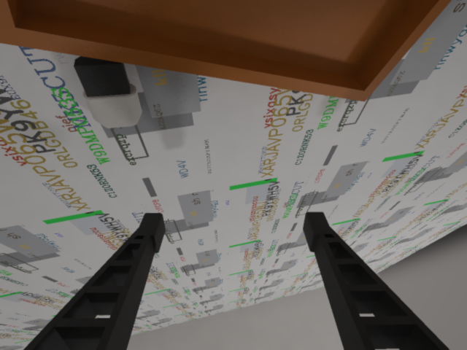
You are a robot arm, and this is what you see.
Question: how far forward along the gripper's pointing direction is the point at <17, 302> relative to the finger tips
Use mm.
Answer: That'd be 85 millimeters.

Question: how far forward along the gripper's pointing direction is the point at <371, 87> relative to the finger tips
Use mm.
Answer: That'd be 32 millimeters.

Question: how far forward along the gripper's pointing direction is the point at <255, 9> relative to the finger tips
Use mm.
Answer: That'd be 15 millimeters.

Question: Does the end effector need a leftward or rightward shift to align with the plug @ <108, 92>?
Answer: For the plug @ <108, 92>, it's left.

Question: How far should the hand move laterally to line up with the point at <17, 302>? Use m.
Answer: 0.285 meters to the left, roughly.

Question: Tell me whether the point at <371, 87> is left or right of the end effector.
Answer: Confirmed: right.

